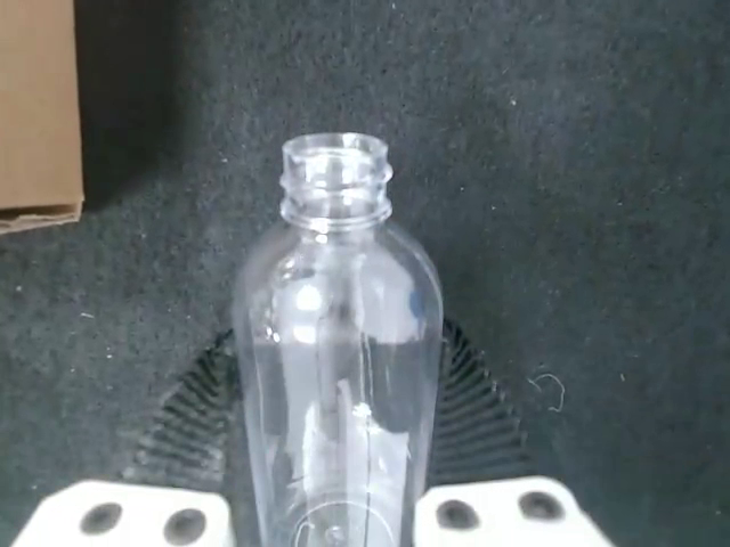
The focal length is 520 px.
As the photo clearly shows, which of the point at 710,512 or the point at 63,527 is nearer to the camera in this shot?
the point at 63,527

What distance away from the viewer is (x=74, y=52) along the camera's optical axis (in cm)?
14.0

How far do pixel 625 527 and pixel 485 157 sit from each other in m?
0.131

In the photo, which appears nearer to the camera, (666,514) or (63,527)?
(63,527)

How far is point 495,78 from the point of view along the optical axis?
0.488 feet

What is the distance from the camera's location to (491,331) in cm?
16.0

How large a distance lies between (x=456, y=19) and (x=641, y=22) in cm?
5.2

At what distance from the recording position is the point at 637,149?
151 millimetres

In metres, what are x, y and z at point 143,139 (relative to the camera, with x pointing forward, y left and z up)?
(0.149, 0.062, 0.037)

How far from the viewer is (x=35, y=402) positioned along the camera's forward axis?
158mm

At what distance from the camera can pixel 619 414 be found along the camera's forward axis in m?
0.165

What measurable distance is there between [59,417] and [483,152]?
151 mm

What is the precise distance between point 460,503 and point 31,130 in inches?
4.86

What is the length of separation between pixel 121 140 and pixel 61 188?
0.93 inches

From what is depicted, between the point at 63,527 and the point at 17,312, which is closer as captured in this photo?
the point at 63,527

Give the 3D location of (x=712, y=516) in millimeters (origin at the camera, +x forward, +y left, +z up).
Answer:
(171, -118, -83)

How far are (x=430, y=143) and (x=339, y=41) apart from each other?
0.127 ft

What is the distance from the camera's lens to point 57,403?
15.9 cm

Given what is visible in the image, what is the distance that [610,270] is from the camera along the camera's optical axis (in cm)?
15.7

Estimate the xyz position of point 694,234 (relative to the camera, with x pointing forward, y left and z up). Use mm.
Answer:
(155, -100, 10)

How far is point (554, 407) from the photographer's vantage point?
6.45 inches
